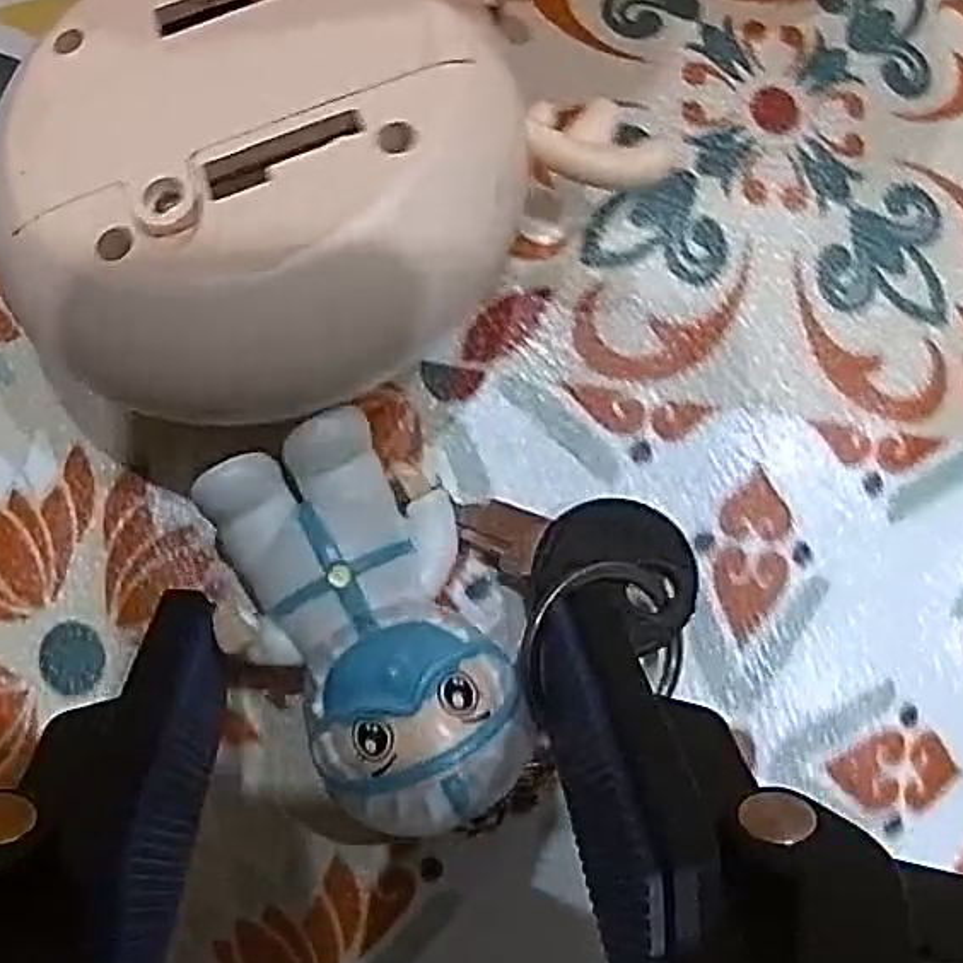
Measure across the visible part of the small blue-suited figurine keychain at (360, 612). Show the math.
Actual size ≈ 4.9 cm
Edge pixels: (289, 436), (448, 831)
Apparent size = √((448 - 289)² + (831 - 436)²) = 426 px
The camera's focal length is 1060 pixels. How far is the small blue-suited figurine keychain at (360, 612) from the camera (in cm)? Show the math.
Depth = focal length × actual size / apparent size = 1060 × 4.9 / 426 = 12.2 cm
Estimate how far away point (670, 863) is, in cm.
7.1
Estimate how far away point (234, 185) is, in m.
0.116
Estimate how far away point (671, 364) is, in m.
0.147
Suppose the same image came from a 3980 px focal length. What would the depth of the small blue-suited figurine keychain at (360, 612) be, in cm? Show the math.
Depth = focal length × actual size / apparent size = 3980 × 4.9 / 426 = 45.8 cm
